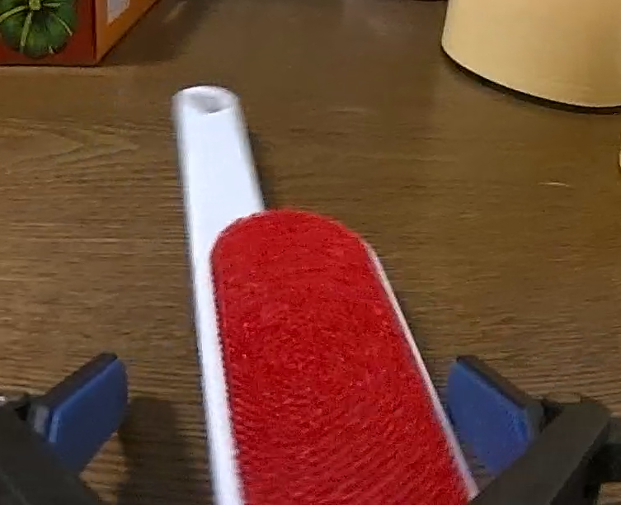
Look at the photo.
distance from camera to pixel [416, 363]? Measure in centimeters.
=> 13.1 centimeters.
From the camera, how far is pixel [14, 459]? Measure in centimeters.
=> 7.1 centimeters.
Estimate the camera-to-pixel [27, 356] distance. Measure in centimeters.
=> 17.1 centimeters.
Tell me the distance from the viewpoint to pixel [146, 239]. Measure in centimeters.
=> 21.9 centimeters.
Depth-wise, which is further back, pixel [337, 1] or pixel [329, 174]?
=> Pixel [337, 1].
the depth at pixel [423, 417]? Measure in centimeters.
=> 11.9 centimeters.
